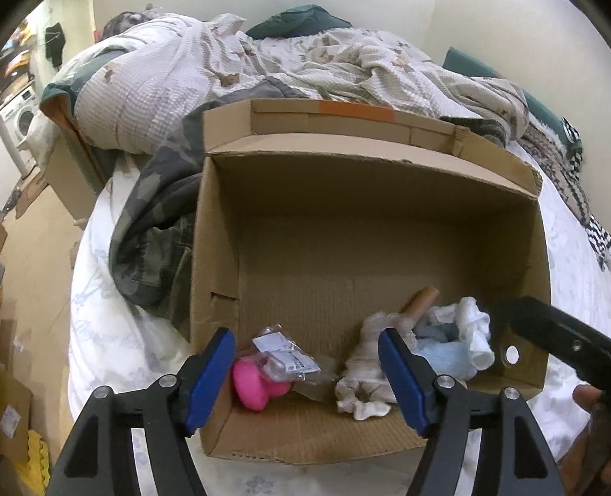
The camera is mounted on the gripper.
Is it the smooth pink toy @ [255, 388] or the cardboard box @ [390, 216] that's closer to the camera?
the smooth pink toy
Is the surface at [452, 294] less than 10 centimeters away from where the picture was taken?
nope
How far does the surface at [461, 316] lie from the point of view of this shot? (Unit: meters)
0.175 meters
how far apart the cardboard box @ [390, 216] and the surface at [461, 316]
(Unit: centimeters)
11.8 centimeters
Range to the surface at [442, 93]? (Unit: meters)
0.388 meters
